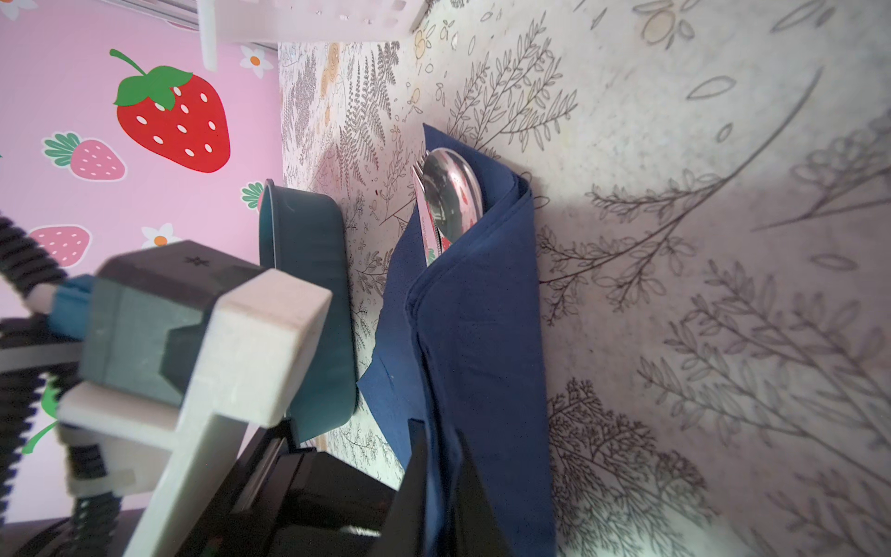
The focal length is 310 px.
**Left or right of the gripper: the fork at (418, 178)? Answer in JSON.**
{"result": "left"}

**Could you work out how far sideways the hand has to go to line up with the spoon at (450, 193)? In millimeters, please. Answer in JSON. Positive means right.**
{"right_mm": 7}

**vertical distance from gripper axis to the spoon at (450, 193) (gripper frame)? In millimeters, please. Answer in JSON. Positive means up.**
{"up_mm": 53}

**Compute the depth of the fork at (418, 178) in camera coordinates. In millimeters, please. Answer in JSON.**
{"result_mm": 172}

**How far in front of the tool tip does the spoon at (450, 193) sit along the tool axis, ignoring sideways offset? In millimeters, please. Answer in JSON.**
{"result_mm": 84}

